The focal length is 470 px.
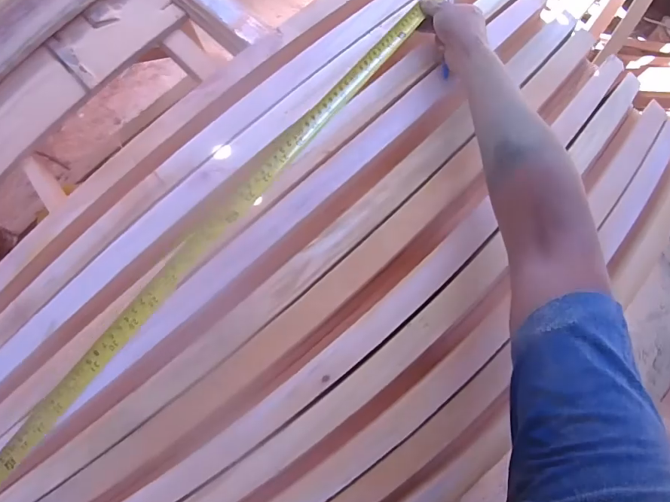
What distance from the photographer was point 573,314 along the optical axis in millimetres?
269

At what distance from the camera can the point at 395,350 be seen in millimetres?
461

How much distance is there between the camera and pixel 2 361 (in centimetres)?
44.3

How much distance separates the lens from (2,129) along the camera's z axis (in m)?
0.642

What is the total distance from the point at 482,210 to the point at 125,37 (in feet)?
2.116

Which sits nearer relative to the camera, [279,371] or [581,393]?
[581,393]

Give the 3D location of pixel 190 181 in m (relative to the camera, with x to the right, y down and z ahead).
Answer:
(-0.163, -0.080, 0.506)

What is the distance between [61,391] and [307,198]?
1.028 ft

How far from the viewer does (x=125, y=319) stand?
0.354 meters

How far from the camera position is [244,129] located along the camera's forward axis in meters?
0.523

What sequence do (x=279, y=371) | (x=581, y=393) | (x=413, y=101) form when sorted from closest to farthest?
1. (x=581, y=393)
2. (x=279, y=371)
3. (x=413, y=101)

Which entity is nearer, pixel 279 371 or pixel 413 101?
pixel 279 371

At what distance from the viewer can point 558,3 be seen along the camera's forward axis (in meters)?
1.548

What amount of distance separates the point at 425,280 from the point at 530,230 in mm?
158

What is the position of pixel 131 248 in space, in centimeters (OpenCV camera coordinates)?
(-22.7, -0.3, 48.4)

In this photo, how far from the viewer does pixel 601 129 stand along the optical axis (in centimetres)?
52.8

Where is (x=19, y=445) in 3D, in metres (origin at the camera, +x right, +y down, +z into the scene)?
(-0.257, 0.171, 0.300)

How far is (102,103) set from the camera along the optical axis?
5.099 feet

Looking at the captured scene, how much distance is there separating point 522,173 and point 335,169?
218 mm

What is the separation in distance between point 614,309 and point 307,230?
314 mm

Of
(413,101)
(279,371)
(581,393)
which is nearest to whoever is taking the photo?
(581,393)

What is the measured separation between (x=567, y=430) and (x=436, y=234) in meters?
0.294
